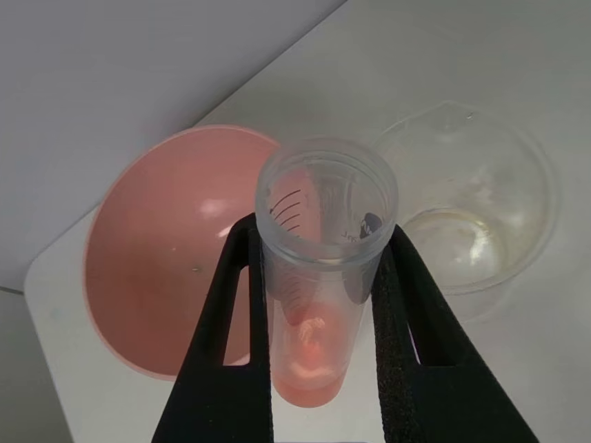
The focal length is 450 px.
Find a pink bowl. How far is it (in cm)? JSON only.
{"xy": [181, 195], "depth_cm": 30.6}
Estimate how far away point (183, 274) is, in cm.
31.5
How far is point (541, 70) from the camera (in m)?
0.288
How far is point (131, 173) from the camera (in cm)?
27.9
